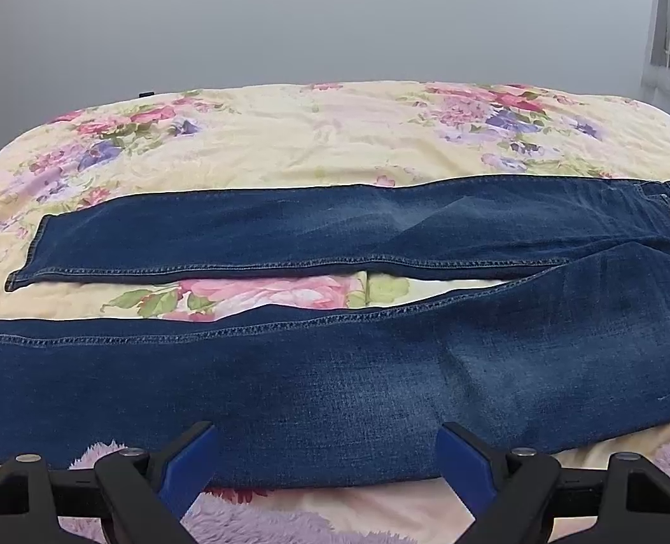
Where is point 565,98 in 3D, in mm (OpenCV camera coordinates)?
(548, -424, 982)

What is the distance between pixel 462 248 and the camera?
1.734ft

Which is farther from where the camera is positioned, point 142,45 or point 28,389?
point 142,45

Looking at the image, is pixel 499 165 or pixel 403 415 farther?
pixel 499 165

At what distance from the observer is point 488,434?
32.1cm

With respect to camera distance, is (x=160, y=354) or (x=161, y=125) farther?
(x=161, y=125)

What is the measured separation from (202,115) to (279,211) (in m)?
0.46

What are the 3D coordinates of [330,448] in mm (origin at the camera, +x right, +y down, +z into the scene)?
(-3, 128, 329)

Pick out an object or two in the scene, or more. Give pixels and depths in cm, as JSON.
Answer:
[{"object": "bed", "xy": [324, 147], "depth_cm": 75.7}]

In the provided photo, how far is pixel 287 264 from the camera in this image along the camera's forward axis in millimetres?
511

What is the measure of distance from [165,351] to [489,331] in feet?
0.96

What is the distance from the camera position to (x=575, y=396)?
348 mm

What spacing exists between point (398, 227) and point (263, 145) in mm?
331

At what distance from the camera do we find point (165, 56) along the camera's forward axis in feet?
6.72

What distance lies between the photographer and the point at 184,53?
6.701 ft

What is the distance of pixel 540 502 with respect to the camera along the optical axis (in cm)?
7.4

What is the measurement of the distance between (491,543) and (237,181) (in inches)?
25.81

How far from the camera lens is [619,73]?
192.6 centimetres
